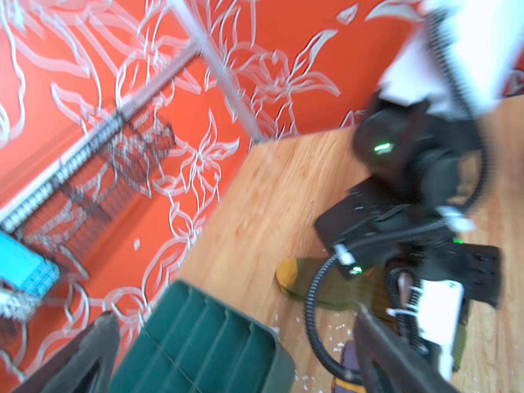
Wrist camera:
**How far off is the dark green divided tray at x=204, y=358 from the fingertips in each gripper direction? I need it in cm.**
Left 5 centimeters, then down 37 centimeters, then forward 20 centimeters

